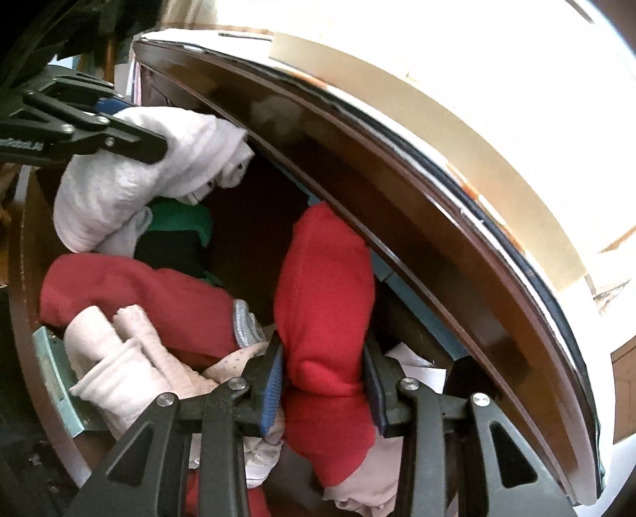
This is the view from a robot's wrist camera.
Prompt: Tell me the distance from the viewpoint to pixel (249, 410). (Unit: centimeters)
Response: Pixel (249, 410) sits about 6.4 cm away.

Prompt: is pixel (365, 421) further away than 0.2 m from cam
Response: No.

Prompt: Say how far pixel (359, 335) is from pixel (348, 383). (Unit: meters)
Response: Roughly 0.021 m.

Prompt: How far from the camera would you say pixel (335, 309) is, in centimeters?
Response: The depth is 10.3 cm.

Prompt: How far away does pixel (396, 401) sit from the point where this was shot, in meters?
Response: It's about 0.067 m away.

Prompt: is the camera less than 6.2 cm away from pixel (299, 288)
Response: No.

